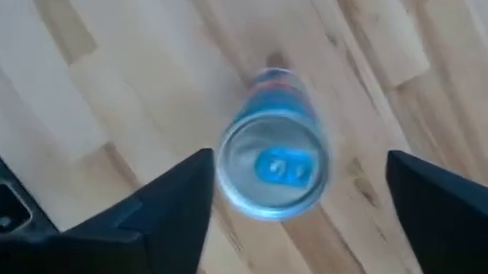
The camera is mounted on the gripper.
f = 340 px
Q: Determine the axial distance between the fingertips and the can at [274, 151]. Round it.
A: about 4cm
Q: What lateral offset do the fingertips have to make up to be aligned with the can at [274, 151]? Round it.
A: 1cm left
